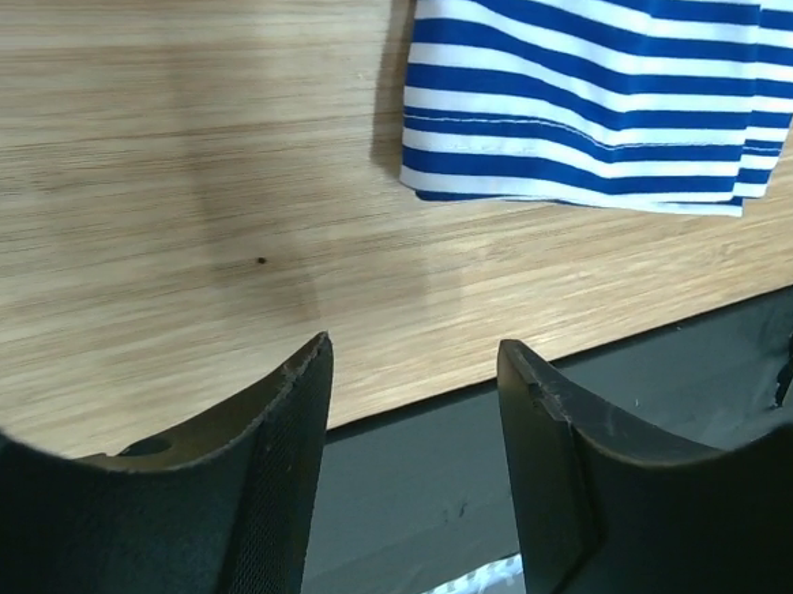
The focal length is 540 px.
To line the gripper up with the striped cloth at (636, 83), it needs to move 2.4 inches to the right.
Only counting the approach direction, the striped cloth is forward of the fingertip plane by 2.3 inches.
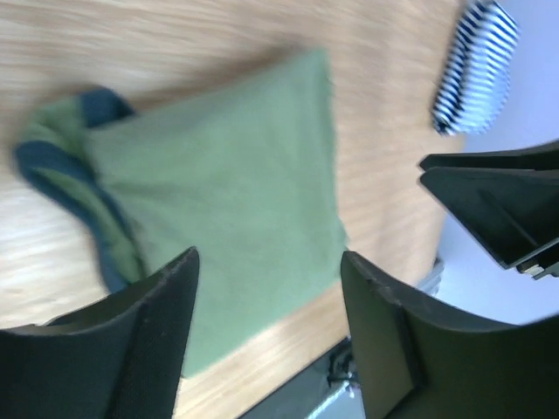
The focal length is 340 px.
To line the gripper up with the green cloth at (222, 172), it needs to move 1.4 inches to the left.
Only counting the approach direction, the green cloth at (222, 172) is forward of the fingertip plane by 3.5 inches.
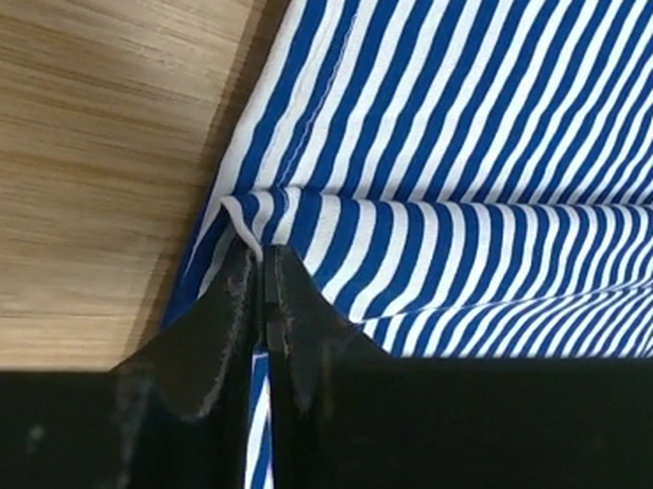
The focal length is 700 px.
To line the gripper up with the striped cloth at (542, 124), it needs to move 2.9 inches to the right.
Only counting the approach direction, the striped cloth is forward of the fingertip plane by 1.7 inches.
